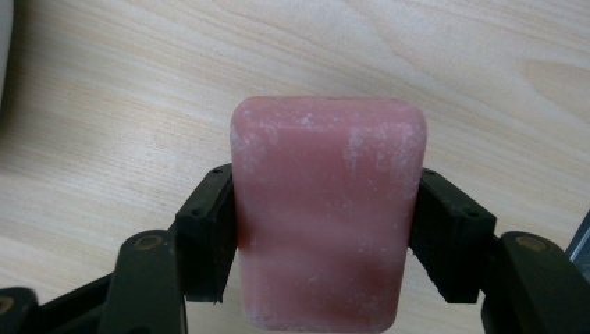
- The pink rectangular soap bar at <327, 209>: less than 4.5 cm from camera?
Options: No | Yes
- No
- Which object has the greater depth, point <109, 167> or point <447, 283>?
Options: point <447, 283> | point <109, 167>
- point <109, 167>
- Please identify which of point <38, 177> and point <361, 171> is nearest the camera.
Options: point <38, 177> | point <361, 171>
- point <361, 171>
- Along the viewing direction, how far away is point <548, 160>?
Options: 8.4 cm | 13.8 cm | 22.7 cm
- 13.8 cm
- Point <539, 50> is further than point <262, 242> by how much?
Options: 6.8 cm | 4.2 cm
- 4.2 cm
